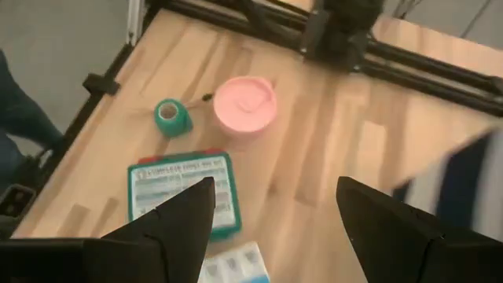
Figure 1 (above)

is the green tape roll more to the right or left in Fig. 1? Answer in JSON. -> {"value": "left"}
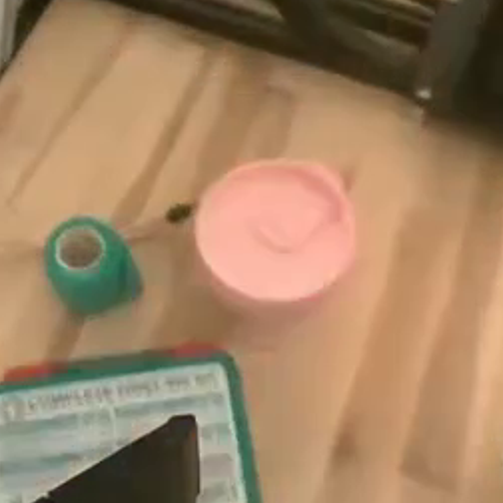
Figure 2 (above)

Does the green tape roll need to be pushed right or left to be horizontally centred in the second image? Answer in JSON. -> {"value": "right"}
